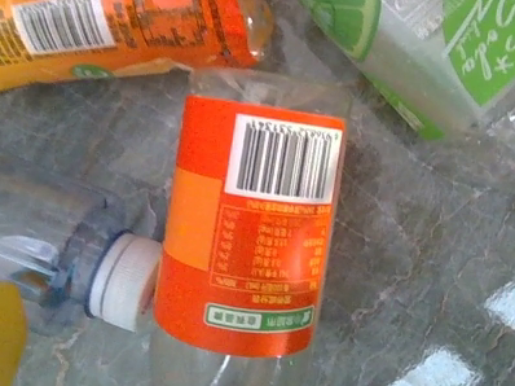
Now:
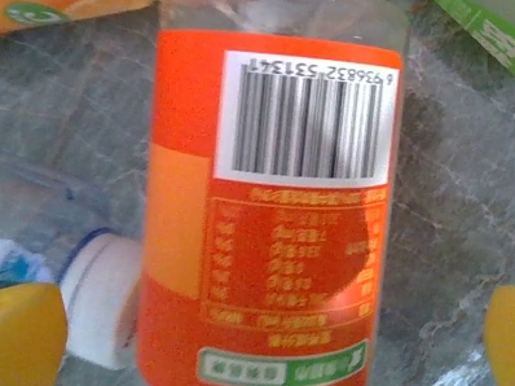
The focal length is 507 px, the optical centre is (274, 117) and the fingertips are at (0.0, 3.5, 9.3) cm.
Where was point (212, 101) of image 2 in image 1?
[226, 144]
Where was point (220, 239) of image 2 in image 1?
[225, 232]
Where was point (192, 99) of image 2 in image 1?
[211, 142]
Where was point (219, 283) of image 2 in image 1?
[222, 260]
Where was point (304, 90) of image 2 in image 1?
[284, 141]
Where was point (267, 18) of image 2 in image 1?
[261, 94]
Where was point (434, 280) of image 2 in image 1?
[363, 278]
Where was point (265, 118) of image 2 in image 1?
[259, 157]
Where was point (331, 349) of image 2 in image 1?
[291, 307]
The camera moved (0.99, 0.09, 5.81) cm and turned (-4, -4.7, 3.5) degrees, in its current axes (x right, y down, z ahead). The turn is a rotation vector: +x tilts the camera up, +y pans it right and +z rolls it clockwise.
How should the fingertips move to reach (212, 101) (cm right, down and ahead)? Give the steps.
Same point in image 1: (226, 144)
Lens distortion: small
Without the rotation = (226, 144) rotated by (4, 4.7, -3.5) degrees = (268, 110)
Parallax in x = 268 - 212 = 56 px
Pixels from centre = 268 - 274 = -6 px
Depth = (focal length * move right - pixels from centre * move ahead) / parallax = (507 * 0.99 - (-6) * 5.81) / 56 = (501.93 - (-34.86)) / 56 = 536.79 / 56 = 9.6 cm
Right of the camera = (x - centre x) * depth / focal length = (212 - 274) * 9.6 / 507 = -1.2 cm
Down from the camera = (y - centre y) * depth / focal length = (101 - 117) * 9.6 / 507 = -0.3 cm
From the fingertips = (right, down, depth) - fingertips = (-1.2, -0.3, 9.6) - (0.0, 3.5, 9.3) = (-1.2, -3.8, 0.3) cm
Between the fingers? no
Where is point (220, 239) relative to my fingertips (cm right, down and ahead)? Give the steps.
Same point in image 1: (225, 232)
Lens distortion: small
Without the rotation = (225, 232) rotated by (4, 4.7, -3.5) degrees = (273, 196)
Parallax in x = 273 - 220 = 53 px
Pixels from centre = 273 - 274 = -1 px
Depth = (focal length * move right - pixels from centre * move ahead) / parallax = (507 * 0.99 - (-1) * 5.81) / 53 = (501.93 - (-5.81)) / 53 = 507.74 / 53 = 9.6 cm
Right of the camera = (x - centre x) * depth / focal length = (220 - 274) * 9.6 / 507 = -1.0 cm
Down from the camera = (y - centre y) * depth / focal length = (239 - 117) * 9.6 / 507 = 2.3 cm
From the fingertips = (right, down, depth) - fingertips = (-1.0, 2.3, 9.6) - (0.0, 3.5, 9.3) = (-1.0, -1.2, 0.3) cm
Between the fingers? maybe
